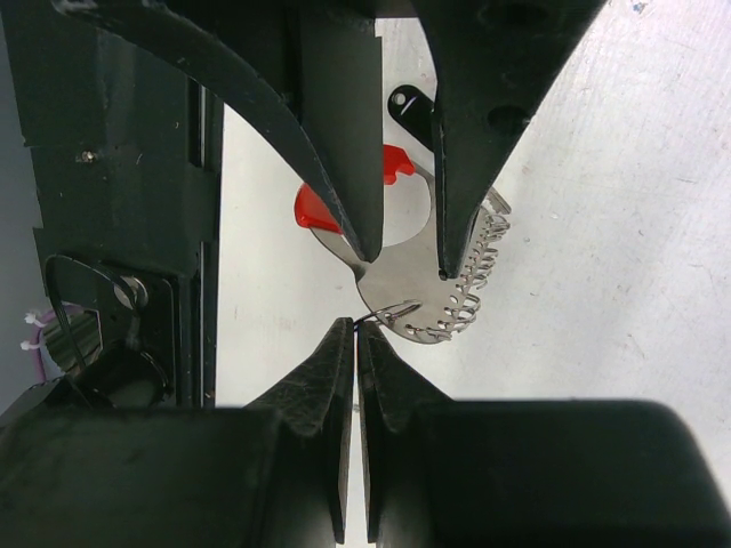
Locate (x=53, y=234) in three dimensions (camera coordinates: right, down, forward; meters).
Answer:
(-0.249, -0.031, 0.358)

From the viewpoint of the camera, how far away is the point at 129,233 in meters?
0.343

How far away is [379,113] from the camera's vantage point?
144 millimetres

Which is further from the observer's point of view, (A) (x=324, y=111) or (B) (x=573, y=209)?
(B) (x=573, y=209)

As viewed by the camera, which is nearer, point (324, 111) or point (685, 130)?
point (324, 111)

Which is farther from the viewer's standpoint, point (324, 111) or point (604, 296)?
point (604, 296)

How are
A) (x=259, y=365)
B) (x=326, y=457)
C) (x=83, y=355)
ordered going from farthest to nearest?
(x=83, y=355)
(x=259, y=365)
(x=326, y=457)

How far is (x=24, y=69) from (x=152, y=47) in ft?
1.035

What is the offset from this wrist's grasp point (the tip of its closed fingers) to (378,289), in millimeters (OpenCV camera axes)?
(8, -13, 11)

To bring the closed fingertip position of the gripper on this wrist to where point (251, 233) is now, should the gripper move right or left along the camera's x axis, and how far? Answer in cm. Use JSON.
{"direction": "left", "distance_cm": 7.7}

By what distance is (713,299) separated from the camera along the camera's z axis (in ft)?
0.894

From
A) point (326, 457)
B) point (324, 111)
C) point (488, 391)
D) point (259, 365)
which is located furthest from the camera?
point (259, 365)

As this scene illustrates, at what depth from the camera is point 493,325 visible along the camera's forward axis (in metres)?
0.311

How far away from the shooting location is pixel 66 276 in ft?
1.216

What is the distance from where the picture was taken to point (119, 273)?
1.152 ft

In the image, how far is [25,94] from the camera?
31.3 centimetres

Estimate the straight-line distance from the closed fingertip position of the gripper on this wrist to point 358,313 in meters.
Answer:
0.180

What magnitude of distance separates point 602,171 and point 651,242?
5.4cm

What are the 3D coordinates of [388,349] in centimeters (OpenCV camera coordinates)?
(0.6, 1.9, 11.3)

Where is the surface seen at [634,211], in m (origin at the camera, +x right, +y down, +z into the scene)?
(0.159, -0.036, 0.262)

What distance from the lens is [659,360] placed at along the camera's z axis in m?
0.295

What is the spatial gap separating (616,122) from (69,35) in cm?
34.2

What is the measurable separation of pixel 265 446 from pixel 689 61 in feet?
0.938

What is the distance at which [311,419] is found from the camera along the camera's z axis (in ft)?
0.231

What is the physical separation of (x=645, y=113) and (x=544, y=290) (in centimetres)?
11.6

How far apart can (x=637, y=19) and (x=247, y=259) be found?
27.5 centimetres

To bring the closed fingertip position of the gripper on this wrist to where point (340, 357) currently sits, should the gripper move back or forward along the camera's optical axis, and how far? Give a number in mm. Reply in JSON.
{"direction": "back", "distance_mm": 41}
